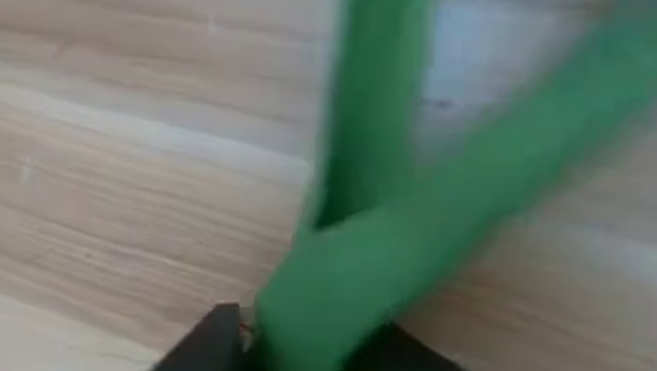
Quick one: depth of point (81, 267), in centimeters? 10.9
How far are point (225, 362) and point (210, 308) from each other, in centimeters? 3.0
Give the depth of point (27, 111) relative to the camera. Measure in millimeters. 112
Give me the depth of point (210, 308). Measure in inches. 4.1
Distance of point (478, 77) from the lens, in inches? 3.6
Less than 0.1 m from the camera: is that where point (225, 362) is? Yes.
